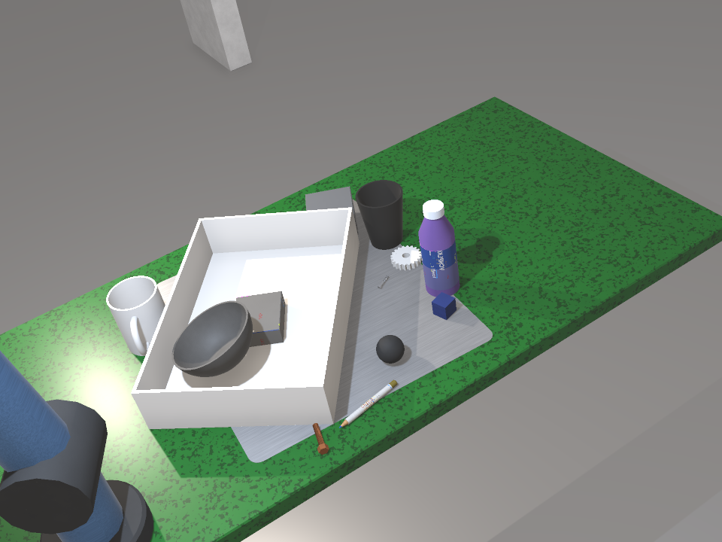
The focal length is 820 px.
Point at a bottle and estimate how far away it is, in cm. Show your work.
Position in the image: (438, 251)
Edges: (420, 250), (455, 245)
Span in the image = sqrt((455 - 420)^2 + (250 - 245)^2) = 35 px
Physical span: about 5.1 cm
Depth = focal length * physical span / span in the image = 820 * 5.1 / 35 = 119.5 cm
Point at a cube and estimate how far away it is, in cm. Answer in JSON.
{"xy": [444, 306], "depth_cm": 119.3}
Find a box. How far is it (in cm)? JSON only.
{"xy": [265, 317], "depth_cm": 122.5}
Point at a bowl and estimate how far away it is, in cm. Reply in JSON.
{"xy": [214, 340], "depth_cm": 120.8}
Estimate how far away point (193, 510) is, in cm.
102.2
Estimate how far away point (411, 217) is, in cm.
140.8
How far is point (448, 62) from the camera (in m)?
3.385
